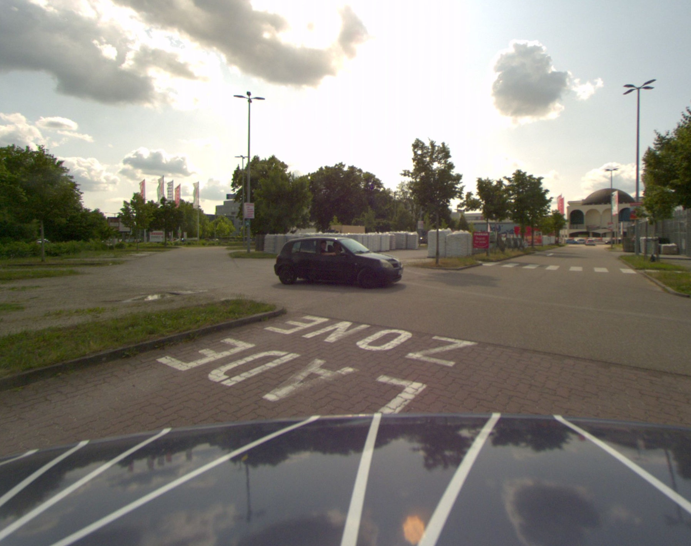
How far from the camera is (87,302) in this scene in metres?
9.06

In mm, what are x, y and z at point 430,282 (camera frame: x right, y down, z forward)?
(2907, 294, 11586)

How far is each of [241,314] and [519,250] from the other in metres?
29.5

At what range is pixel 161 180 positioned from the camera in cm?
6176

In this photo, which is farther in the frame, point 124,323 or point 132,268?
point 132,268

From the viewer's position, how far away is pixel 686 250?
2782cm

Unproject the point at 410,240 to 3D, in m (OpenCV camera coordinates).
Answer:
(8.28, -4.19, 43.00)

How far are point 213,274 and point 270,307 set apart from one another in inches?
354

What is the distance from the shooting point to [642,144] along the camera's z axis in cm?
2201

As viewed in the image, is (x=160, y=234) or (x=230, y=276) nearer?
(x=230, y=276)

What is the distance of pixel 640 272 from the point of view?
1520 cm

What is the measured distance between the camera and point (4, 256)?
73.5 feet

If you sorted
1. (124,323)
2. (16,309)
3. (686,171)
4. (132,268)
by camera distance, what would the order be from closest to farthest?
(124,323) → (16,309) → (686,171) → (132,268)

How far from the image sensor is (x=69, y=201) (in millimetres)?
19980

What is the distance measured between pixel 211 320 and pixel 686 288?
12.8 m

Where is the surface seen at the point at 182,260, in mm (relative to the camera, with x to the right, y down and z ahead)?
(-10933, -960, 25159)

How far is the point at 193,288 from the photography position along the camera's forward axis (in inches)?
436

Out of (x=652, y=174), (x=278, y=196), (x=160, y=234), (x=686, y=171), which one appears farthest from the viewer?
(x=160, y=234)

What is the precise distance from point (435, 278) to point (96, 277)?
41.9 ft

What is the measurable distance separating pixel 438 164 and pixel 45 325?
12919mm

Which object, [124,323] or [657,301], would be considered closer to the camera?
[124,323]

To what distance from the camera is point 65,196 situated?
63.5 ft

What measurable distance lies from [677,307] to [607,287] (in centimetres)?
317
